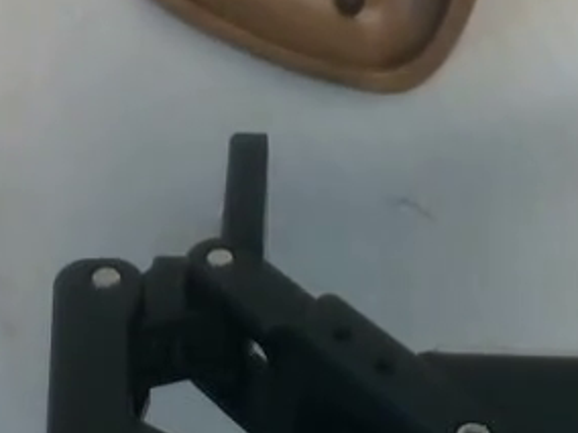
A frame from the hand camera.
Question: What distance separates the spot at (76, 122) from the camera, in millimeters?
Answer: 360

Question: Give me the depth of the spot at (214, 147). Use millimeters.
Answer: 367

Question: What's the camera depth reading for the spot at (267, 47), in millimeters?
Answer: 342

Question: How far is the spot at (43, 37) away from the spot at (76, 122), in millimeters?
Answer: 26

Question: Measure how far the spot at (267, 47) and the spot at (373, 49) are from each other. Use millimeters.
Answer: 29

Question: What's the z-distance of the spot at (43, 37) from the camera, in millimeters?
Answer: 347

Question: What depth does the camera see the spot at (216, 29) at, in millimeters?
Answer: 339

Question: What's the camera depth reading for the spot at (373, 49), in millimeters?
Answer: 346

